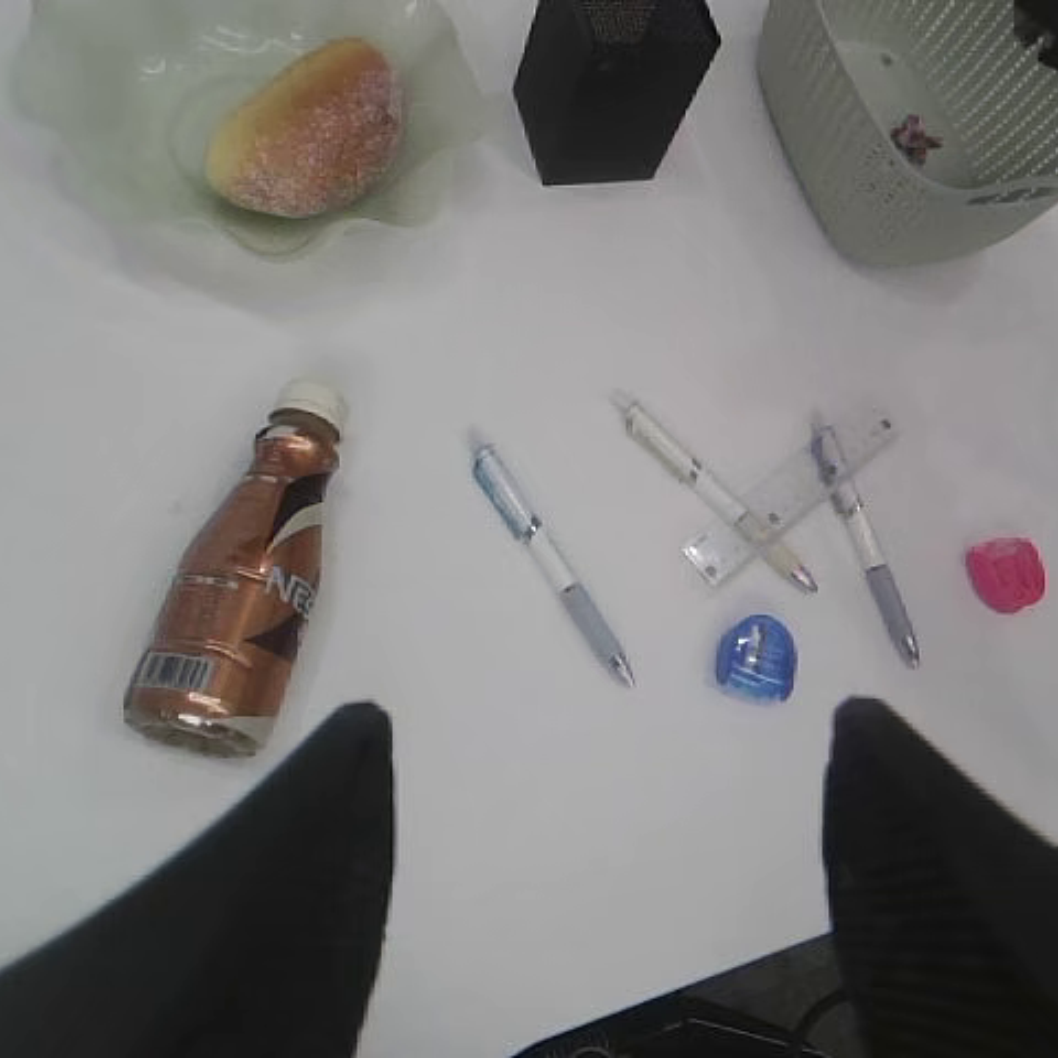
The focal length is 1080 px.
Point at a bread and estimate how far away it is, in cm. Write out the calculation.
Position in the image: (305, 148)
Opposite edges: (235, 204), (393, 73)
Size in pixels = √((393 - 235)² + (204 - 73)²) = 205 px
True size ≈ 10.5 cm
Distance from the camera = focal length × true size / size in pixels = 1080 × 10.5 / 205 = 55.3 cm
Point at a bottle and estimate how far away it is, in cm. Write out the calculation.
Position in the image: (206, 688)
Opposite edges: (192, 544), (316, 591)
Size in pixels = √((316 - 192)² + (591 - 544)²) = 133 px
True size ≈ 5.3 cm
Distance from the camera = focal length × true size / size in pixels = 1080 × 5.3 / 133 = 43.0 cm
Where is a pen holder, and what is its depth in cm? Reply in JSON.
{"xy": [613, 71], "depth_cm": 55.5}
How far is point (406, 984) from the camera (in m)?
0.447
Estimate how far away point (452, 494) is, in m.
0.535
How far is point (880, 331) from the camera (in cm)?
65.5
